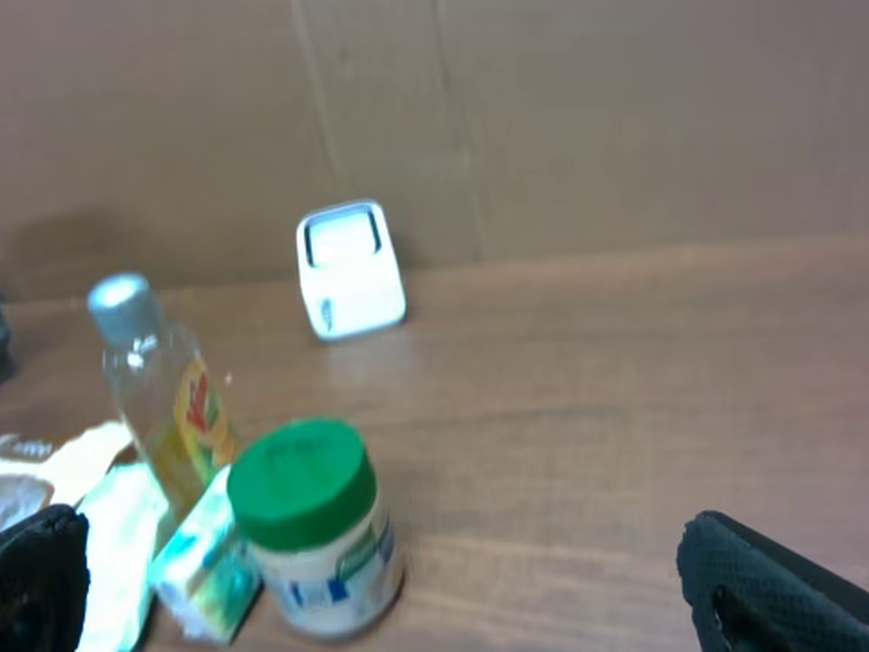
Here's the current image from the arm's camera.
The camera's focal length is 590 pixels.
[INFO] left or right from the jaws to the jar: left
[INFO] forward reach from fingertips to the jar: 4.6 in
